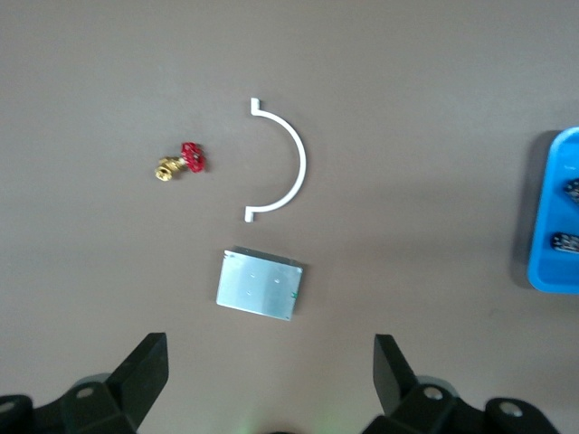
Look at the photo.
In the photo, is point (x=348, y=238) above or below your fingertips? Above.
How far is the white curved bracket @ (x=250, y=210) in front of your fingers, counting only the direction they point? 420 millimetres.
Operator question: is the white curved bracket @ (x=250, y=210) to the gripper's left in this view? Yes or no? Yes.
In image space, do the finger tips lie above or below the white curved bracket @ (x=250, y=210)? Below.
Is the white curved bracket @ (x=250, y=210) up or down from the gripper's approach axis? Up.
